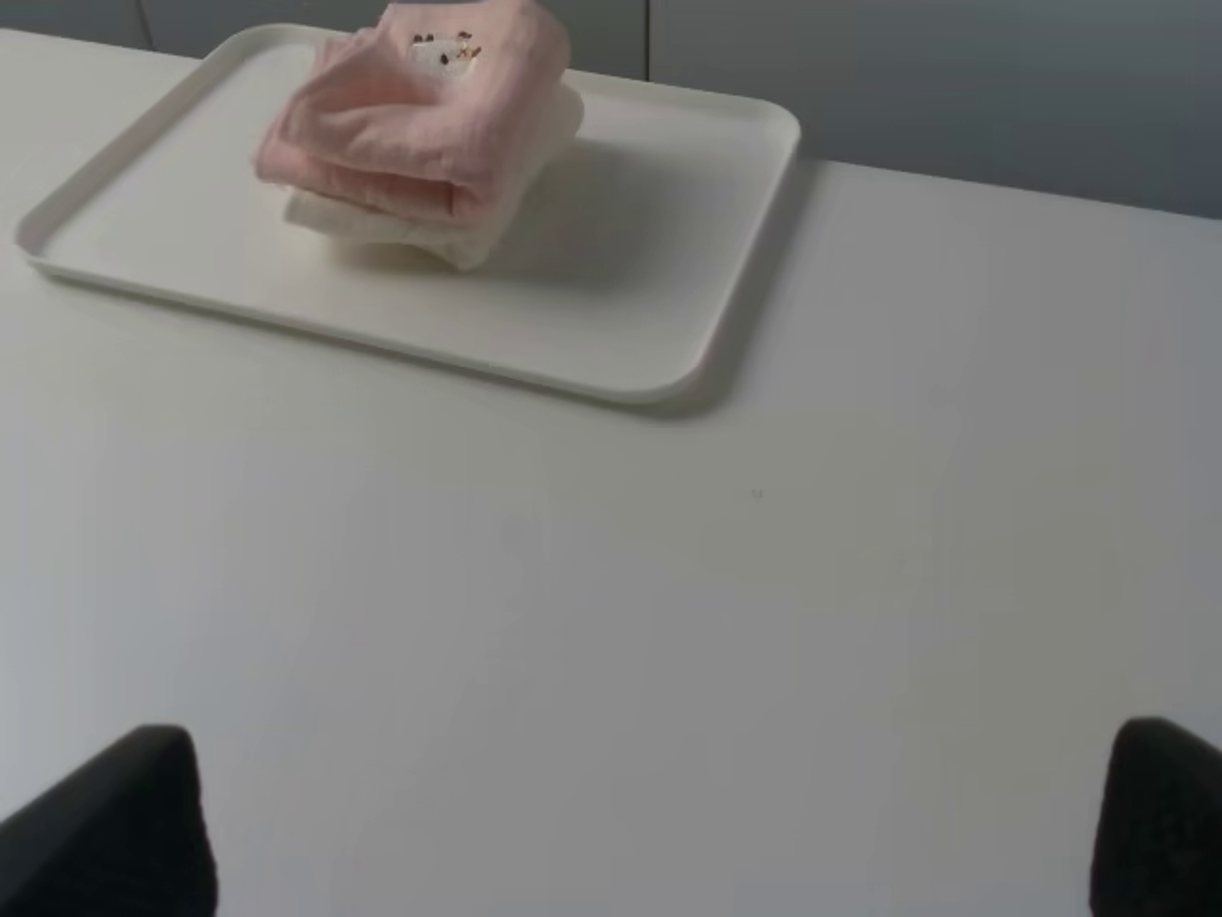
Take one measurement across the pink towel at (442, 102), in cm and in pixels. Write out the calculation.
Physical span ≈ 11.0 cm
Edge pixels: (315, 68), (536, 127)
Span in pixels = sqrt((536 - 315)^2 + (127 - 68)^2) = 229 px
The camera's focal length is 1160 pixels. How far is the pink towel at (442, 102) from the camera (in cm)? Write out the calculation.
Distance = focal length * physical span / span in pixels = 1160 * 11.0 / 229 = 55.7 cm
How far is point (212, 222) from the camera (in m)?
0.61
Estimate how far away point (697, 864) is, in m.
0.38
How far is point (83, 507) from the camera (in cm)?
48.0
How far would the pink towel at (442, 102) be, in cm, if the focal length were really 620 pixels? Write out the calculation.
Distance = focal length * physical span / span in pixels = 620 * 11.0 / 229 = 29.8 cm
